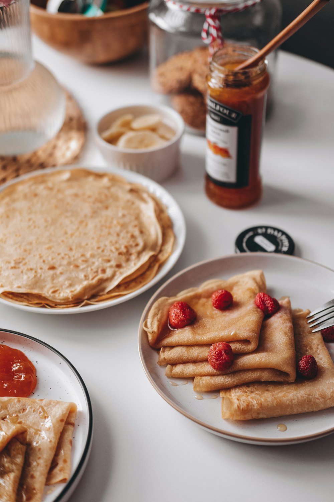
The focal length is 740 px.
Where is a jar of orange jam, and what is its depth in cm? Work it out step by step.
Pixel: (235, 127)
Opposite edges: (232, 208), (236, 46)
Apparent span = sqrt((236 - 232)^2 + (208 - 46)^2) = 162 px
Actual span: about 14.5 cm
Depth = focal length * actual span / apparent span = 740 * 14.5 / 162 = 66.2 cm
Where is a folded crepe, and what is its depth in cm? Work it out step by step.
Pixel: (249, 363)
Opposite edges: (166, 376), (294, 339)
Apparent span = sqrt((294 - 166)^2 + (376 - 339)^2) = 133 px
Actual span: about 9.8 cm
Depth = focal length * actual span / apparent span = 740 * 9.8 / 133 = 54.5 cm
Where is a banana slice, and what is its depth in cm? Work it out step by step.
Pixel: (140, 139)
Opposite edges: (117, 141), (163, 139)
Apparent span = sqrt((163 - 117)^2 + (141 - 139)^2) = 46 px
Actual span: about 4.7 cm
Depth = focal length * actual span / apparent span = 740 * 4.7 / 46 = 75.6 cm
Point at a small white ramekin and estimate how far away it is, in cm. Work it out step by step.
Pixel: (143, 157)
Opposite edges: (95, 132), (179, 152)
Apparent span = sqrt((179 - 95)^2 + (152 - 132)^2) = 86 px
Actual span: about 8.7 cm
Depth = focal length * actual span / apparent span = 740 * 8.7 / 86 = 74.9 cm
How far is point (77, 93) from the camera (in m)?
0.901
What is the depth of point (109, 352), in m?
0.607
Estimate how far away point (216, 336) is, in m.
0.563
